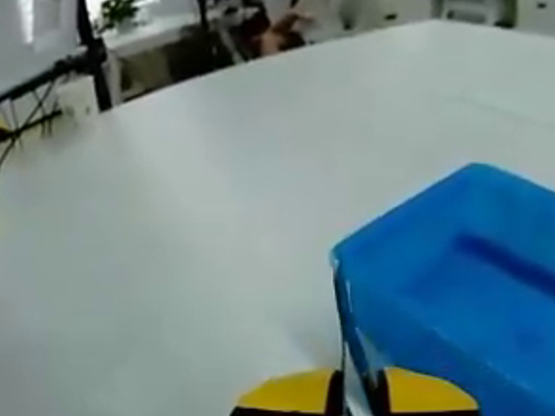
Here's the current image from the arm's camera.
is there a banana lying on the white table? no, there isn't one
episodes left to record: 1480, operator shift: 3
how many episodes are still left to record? there are 1480 episodes left to record.
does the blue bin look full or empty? the part of the blue bin that's in view looks empty.
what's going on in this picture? a gripper with yellow parts is over a white table at the edge of a blue plastic bin, with a blurry, cluttered room and a plant in the background.
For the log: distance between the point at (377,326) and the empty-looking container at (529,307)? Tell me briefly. Approximately 3.6 in.
